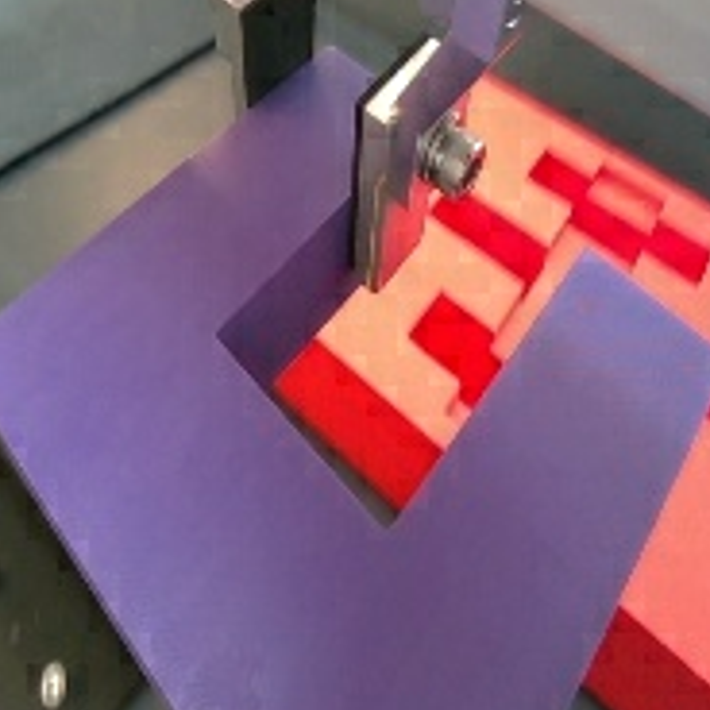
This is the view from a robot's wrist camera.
Which would the camera see as farther away: the surface at <488, 360> or the surface at <557, 318>? -> The surface at <488, 360>.
Which would the camera see as farther away: the surface at <654, 646> or the surface at <221, 704>? -> The surface at <654, 646>.
Which would the camera see as farther away: the surface at <345, 218> or the surface at <75, 75>? -> The surface at <75, 75>.
What distance separates the surface at <94, 708> from the camera? -> 232mm.
